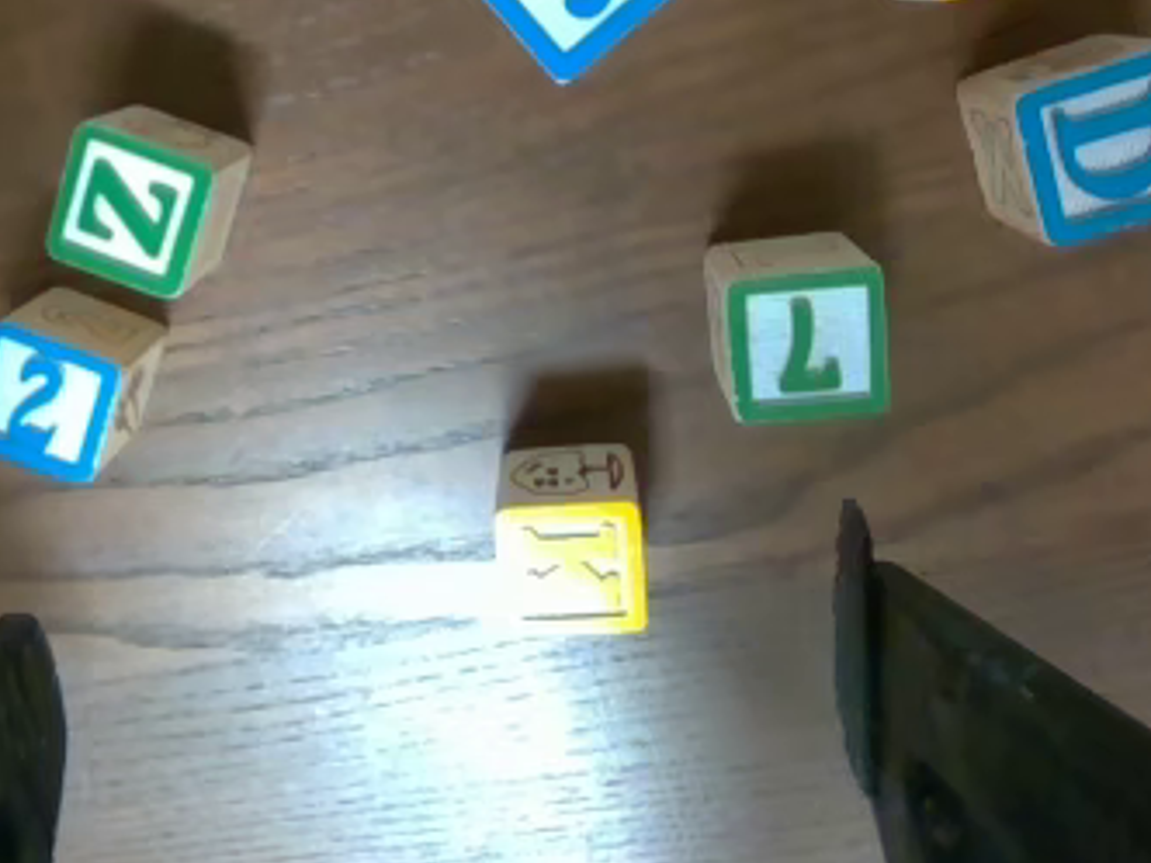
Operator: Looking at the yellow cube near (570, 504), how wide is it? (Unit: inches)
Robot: 1.2 in
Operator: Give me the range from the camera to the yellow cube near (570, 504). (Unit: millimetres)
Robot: It's 230 mm away.
